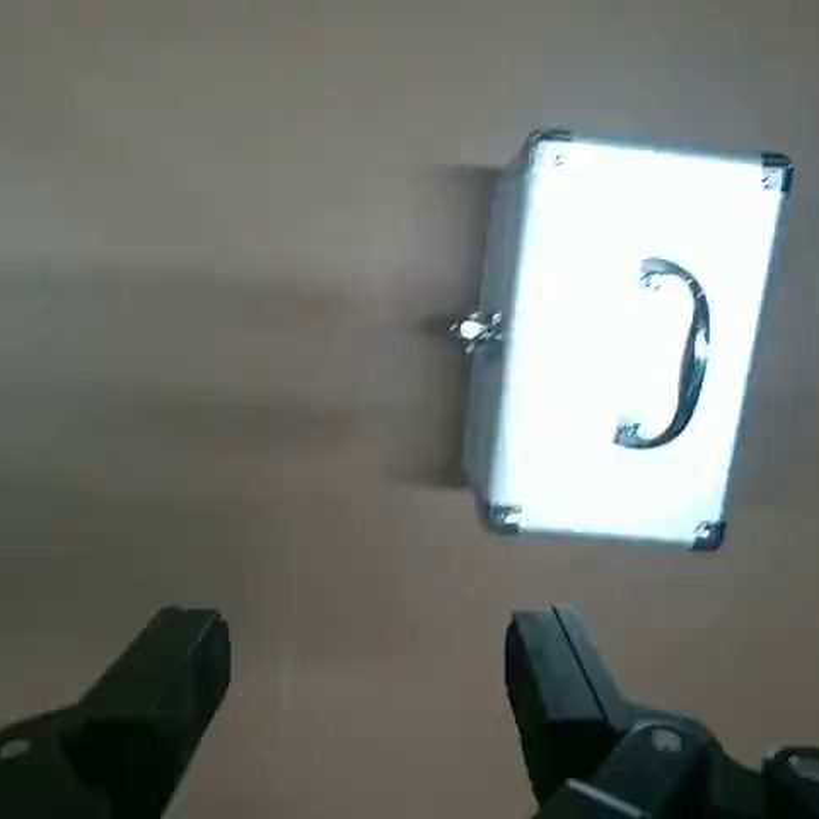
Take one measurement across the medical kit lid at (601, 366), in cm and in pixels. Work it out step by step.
True size ≈ 24.9 cm
Endpoints: (569, 533), (645, 146)
Apparent size = sqrt((645 - 569)^2 + (533 - 146)^2) = 394 px
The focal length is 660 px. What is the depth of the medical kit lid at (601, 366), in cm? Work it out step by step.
Distance from the camera = focal length * true size / apparent size = 660 * 24.9 / 394 = 41.7 cm
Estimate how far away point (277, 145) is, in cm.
51.4
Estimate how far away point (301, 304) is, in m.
0.54
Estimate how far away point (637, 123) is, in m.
0.52
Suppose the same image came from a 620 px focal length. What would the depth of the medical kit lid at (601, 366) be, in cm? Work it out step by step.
Distance from the camera = focal length * true size / apparent size = 620 * 24.9 / 394 = 39.2 cm
